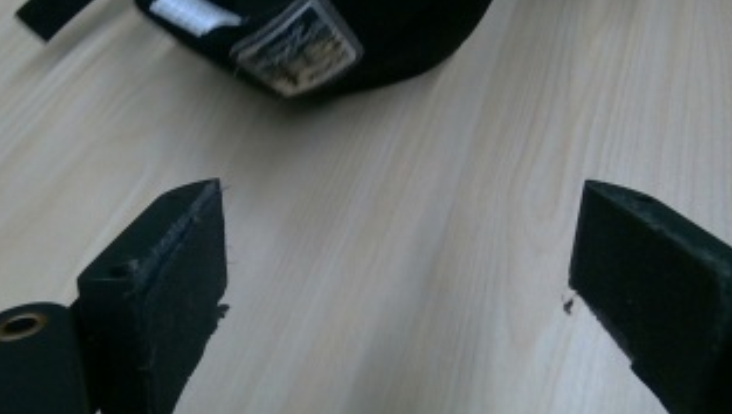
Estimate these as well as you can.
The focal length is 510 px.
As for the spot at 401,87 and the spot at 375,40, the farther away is the spot at 401,87.
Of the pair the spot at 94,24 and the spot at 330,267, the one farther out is the spot at 94,24.
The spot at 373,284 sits 18.7 cm from the camera.
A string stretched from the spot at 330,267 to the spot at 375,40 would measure 8.3 cm.
